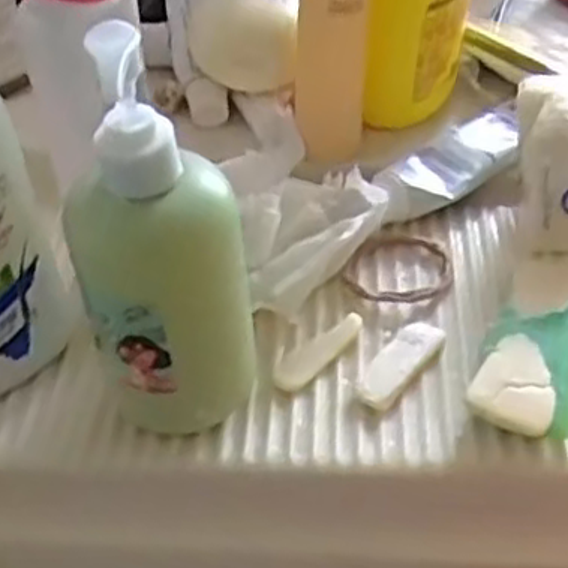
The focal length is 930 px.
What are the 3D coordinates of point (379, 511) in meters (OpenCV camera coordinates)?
(0.046, 0.108, 0.436)

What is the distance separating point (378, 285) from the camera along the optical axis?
499 mm

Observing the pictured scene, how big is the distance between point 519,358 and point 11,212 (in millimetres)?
240

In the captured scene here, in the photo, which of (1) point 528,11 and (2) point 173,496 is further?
(1) point 528,11

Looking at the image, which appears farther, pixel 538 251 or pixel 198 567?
pixel 538 251

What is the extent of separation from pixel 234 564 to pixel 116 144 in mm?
225

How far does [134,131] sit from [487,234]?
27.1 centimetres

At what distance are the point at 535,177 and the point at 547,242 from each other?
0.122ft

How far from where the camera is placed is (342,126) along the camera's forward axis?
592mm

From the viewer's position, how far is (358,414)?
43.9 cm

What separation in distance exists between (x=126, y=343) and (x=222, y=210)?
0.068 meters

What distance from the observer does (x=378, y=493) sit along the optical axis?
0.430 metres

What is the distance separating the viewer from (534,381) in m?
0.427

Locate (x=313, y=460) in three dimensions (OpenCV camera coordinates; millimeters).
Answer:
(14, 81, 423)

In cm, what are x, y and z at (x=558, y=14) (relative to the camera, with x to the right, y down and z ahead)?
(21.3, -21.0, 72.0)

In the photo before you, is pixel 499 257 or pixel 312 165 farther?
pixel 312 165

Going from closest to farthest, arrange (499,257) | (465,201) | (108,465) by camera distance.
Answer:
(108,465), (499,257), (465,201)

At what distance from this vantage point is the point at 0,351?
1.455 feet

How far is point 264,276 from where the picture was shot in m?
0.474

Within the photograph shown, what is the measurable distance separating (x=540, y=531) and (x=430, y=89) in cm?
28.5

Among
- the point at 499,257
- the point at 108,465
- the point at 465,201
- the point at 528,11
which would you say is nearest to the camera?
the point at 108,465

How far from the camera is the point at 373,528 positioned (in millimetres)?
442

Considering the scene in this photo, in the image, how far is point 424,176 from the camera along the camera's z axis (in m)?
0.539
